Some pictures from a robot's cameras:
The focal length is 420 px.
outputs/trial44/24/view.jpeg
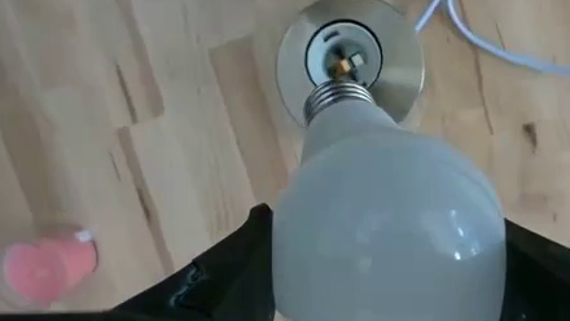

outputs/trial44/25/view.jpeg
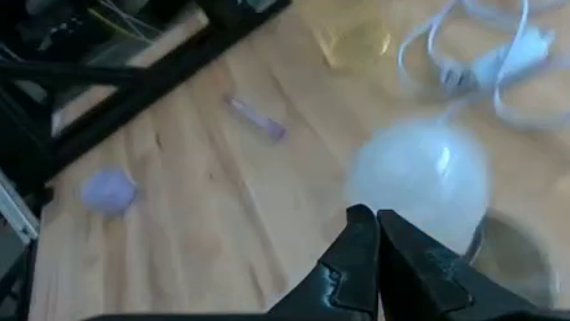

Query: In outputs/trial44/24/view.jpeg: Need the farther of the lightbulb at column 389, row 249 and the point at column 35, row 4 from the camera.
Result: the point at column 35, row 4
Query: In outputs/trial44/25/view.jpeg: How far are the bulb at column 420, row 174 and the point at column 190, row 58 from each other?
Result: approx. 20.4 in
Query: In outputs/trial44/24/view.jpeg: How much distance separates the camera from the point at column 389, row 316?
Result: approx. 3.2 in
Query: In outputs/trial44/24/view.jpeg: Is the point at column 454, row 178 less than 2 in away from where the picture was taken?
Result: no
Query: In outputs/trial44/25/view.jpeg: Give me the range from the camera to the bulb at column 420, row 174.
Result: approx. 6.3 in
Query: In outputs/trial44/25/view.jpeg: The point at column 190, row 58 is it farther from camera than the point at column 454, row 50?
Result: yes
